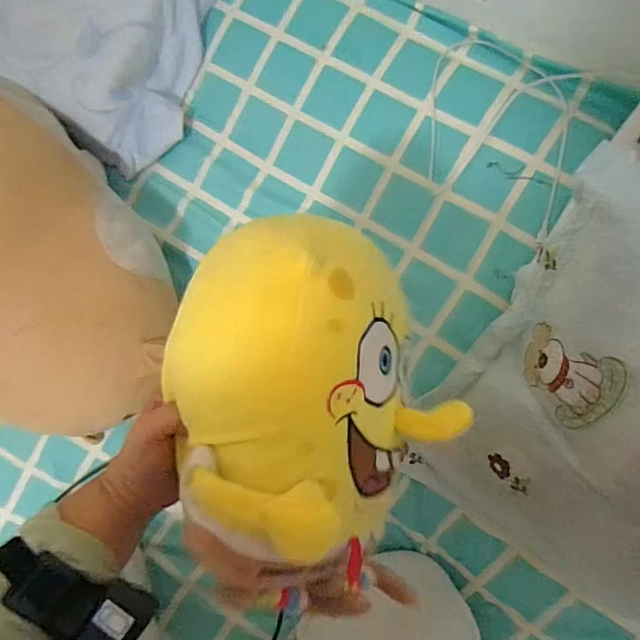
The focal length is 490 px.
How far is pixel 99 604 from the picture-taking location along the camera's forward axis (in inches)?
12.95

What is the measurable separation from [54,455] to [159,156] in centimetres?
46.2

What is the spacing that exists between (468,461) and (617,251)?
27.5 centimetres

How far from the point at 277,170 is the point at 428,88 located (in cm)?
21.9

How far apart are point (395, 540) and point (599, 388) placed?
0.356 metres

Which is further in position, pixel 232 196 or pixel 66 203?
pixel 232 196

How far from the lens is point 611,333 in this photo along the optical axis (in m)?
0.390

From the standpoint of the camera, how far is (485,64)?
0.601 meters

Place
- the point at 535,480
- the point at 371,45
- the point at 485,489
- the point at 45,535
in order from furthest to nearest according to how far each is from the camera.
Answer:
1. the point at 371,45
2. the point at 485,489
3. the point at 535,480
4. the point at 45,535

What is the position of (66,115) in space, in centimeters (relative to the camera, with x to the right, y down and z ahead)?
(-33.3, -27.0, 63.7)

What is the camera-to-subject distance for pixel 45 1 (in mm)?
613

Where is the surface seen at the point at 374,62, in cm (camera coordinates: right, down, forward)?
(7.0, -33.2, 62.0)

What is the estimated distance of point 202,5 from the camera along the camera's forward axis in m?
0.651

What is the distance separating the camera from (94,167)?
0.647 metres

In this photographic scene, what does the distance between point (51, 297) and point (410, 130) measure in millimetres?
481

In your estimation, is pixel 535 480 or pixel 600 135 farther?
pixel 600 135

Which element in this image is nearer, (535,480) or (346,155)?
(535,480)

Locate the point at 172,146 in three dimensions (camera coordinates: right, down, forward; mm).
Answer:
(-204, -241, 670)

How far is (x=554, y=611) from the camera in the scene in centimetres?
57.2

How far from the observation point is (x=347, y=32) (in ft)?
2.057

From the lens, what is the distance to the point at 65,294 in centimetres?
58.1

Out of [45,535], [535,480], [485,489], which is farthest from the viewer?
[485,489]

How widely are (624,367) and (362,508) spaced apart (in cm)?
23.4
